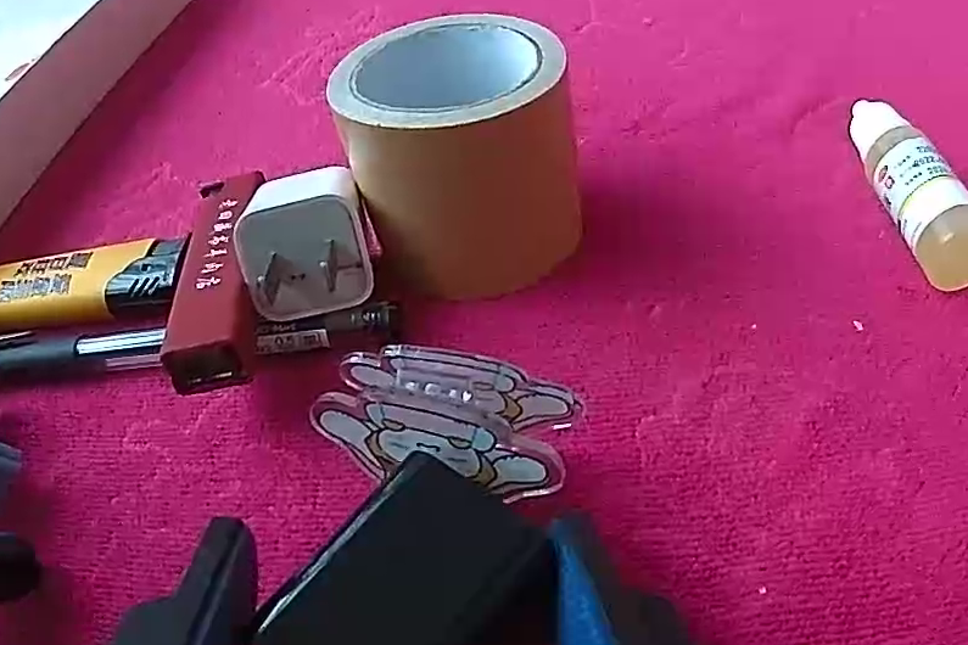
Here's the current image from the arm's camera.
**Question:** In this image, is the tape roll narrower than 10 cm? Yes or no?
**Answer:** Yes.

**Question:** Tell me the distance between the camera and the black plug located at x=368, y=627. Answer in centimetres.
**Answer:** 10.3 cm.

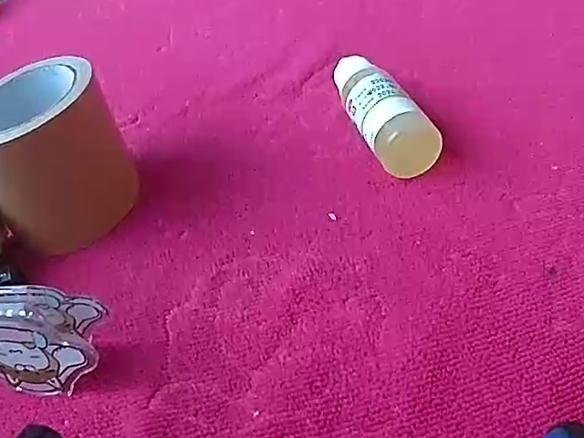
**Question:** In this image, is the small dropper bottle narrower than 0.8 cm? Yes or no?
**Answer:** No.

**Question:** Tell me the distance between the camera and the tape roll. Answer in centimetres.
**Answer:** 14.3 cm.

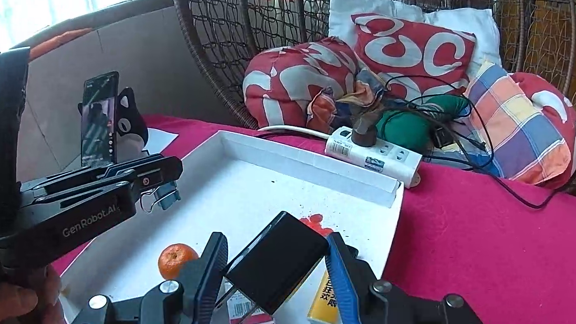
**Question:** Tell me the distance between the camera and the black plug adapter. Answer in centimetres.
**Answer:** 10.7 cm.

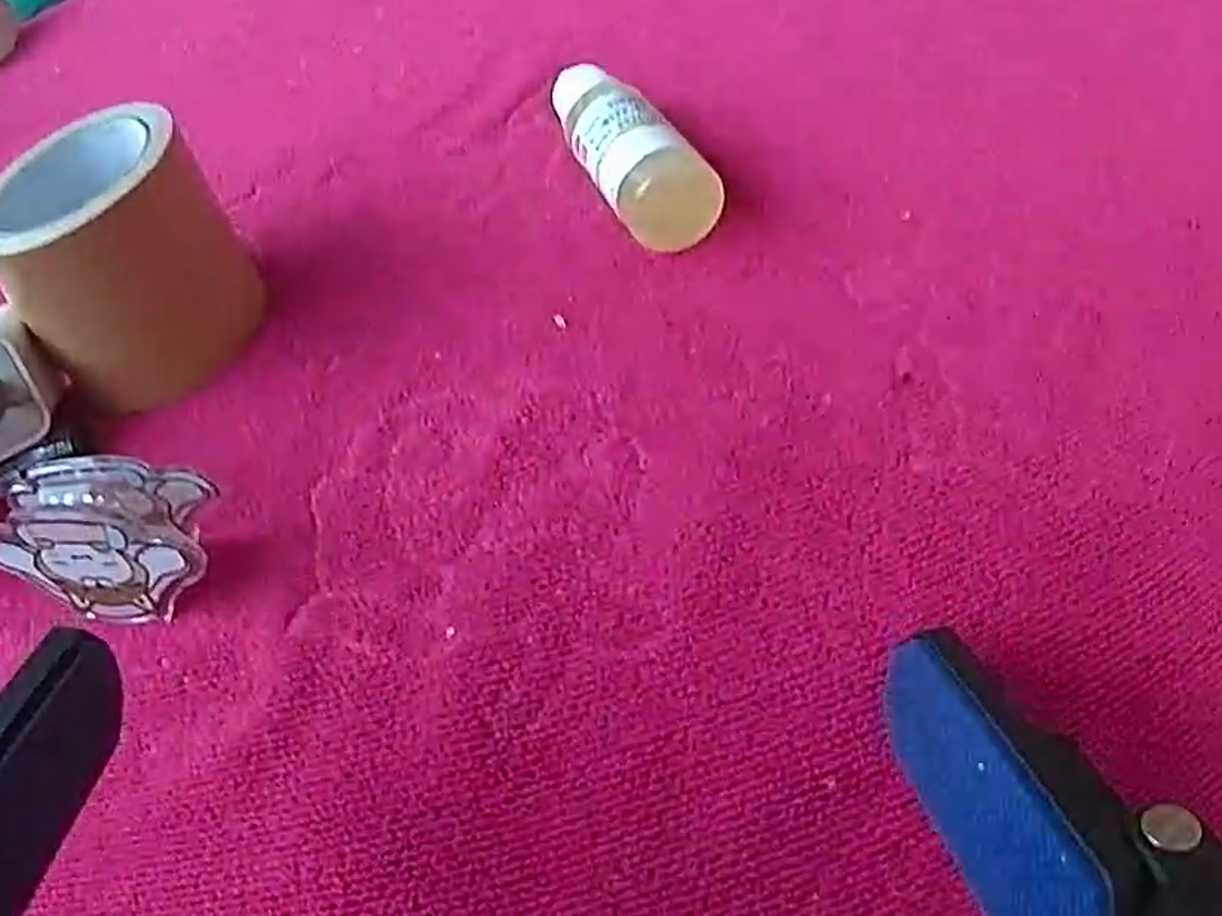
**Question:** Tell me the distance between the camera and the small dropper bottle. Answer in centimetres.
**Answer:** 17.1 cm.

